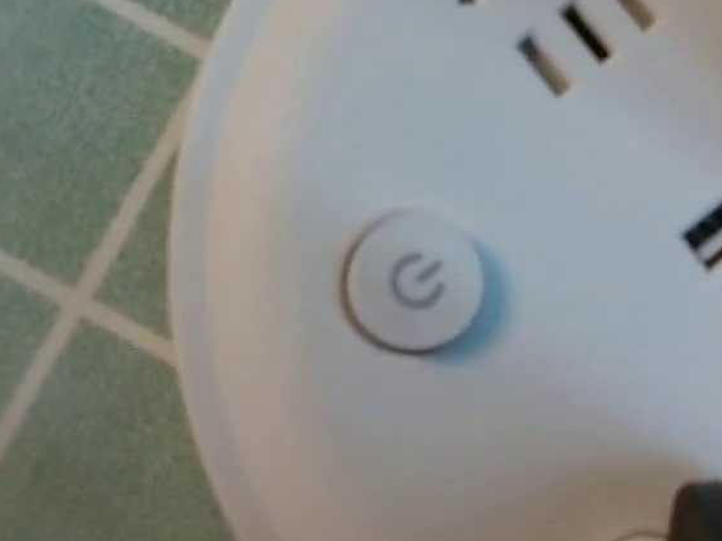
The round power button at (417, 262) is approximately 1.4 centimetres in width.
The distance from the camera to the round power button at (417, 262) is 11.9 centimetres.
